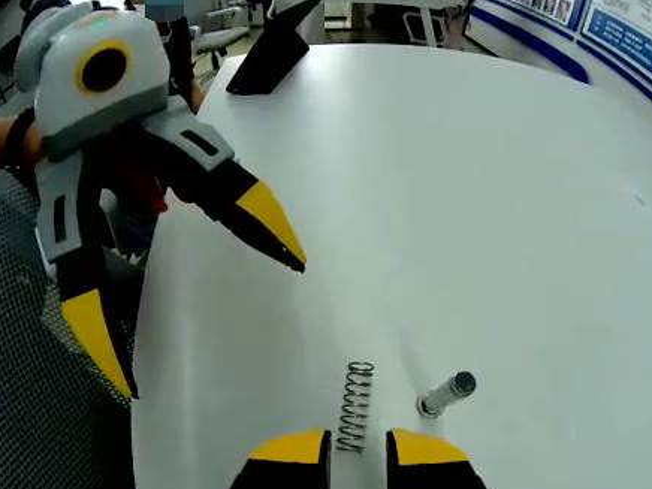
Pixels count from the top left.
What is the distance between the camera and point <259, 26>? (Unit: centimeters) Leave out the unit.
322.7
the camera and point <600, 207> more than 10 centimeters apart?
Yes
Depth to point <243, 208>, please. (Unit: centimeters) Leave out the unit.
14.8
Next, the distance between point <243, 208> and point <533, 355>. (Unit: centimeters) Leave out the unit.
20.3
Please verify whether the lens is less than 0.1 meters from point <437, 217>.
No
